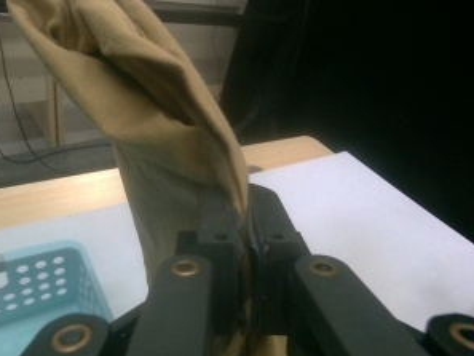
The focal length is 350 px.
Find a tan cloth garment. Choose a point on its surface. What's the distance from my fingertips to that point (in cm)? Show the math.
Where the fingertips would meet: pixel (230, 214), depth: about 11.4 cm
Tan cloth garment: pixel (112, 56), depth: about 9.5 cm
Forward = object depth - fingertip depth = 9.5 - 11.4 = -1.9 cm
Right of the fingertips: about -3.4 cm
Down from the fingertips: about -4.5 cm
Straight-line distance = sqrt(forward^2 + right^2 + down^2) = sqrt((-1.9)^2 + (-3.4)^2 + (-4.5)^2) = 6.0 cm
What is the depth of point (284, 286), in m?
0.08
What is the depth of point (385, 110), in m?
1.13
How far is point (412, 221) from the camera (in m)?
0.62
